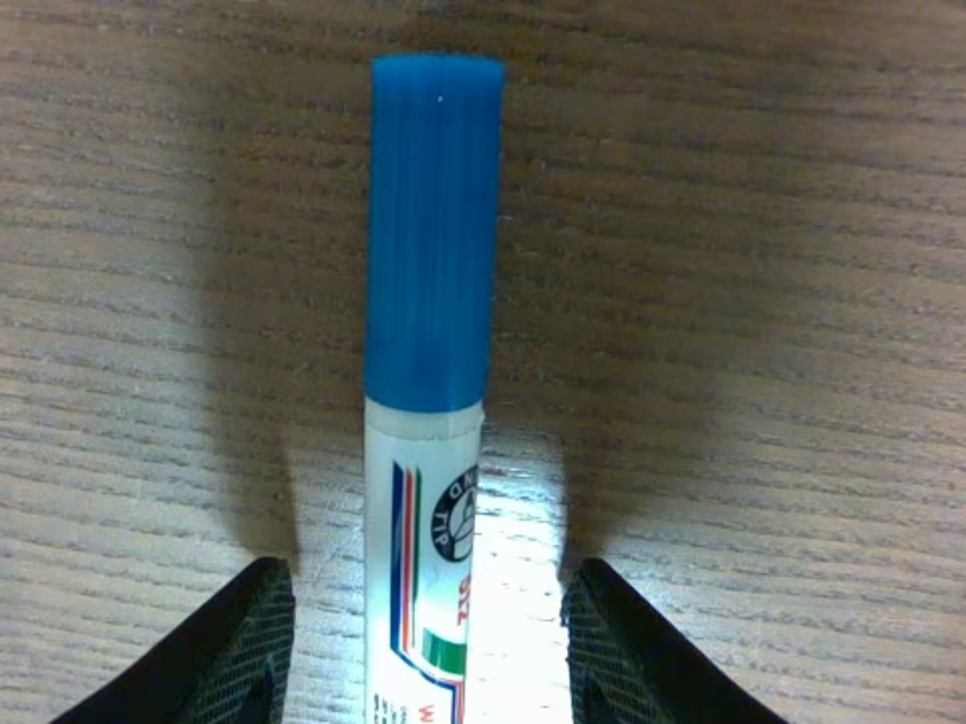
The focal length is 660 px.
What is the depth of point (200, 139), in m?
0.081
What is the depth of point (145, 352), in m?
0.090
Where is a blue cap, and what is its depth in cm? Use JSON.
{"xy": [435, 302], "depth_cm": 7.3}
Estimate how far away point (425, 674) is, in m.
0.088
